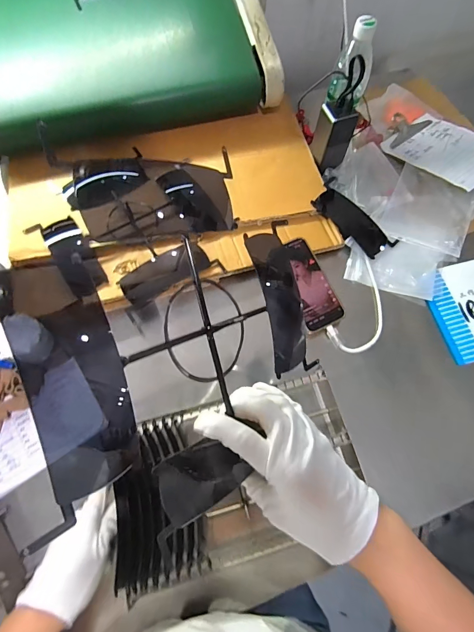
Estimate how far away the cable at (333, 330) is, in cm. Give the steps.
Endpoints: (370, 260), (329, 340)
Physical span ≈ 15.2 cm
Span in pixels = √((370 − 329)² + (340 − 260)²) = 90 px
Focal length ≈ 350 px
Depth = focal length × physical span / span in pixels = 350 × 15.2 / 90 = 59.1 cm
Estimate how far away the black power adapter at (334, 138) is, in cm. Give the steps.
Endpoints: (342, 107), (323, 174)
Physical span ≈ 13.3 cm
Span in pixels = √((342 − 323)² + (174 − 107)²) = 70 px
Depth = focal length × physical span / span in pixels = 350 × 13.3 / 70 = 66.5 cm
